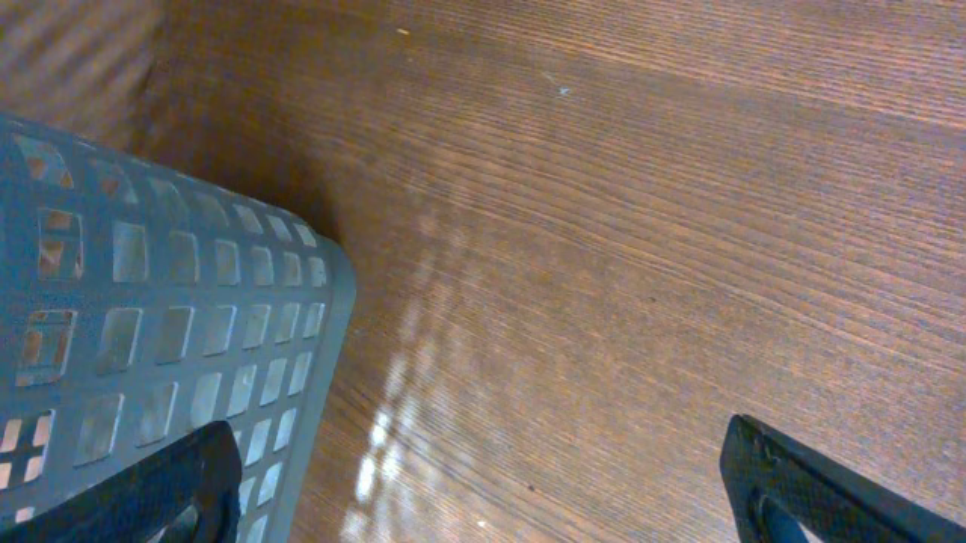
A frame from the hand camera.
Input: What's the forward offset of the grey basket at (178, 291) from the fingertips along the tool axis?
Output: 4 inches.
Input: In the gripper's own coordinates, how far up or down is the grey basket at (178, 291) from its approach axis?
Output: 1 inch down.
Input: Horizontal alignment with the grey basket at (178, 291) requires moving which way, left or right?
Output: Left.
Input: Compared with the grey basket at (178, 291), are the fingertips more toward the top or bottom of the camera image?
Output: The fingertips are closer to the bottom edge than the grey basket at (178, 291).
